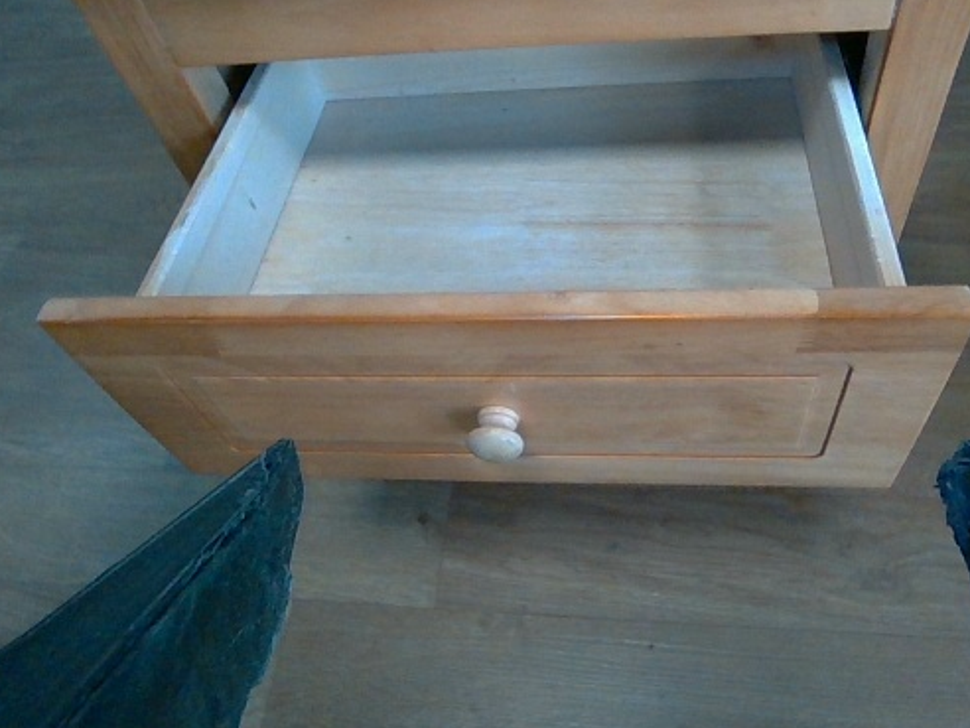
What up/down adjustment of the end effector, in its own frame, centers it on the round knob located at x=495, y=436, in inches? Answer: down by 6.1 in
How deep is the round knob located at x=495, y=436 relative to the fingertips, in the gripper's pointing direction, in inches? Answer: 7.1 in
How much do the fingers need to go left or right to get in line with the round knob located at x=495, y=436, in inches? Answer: left by 1.2 in
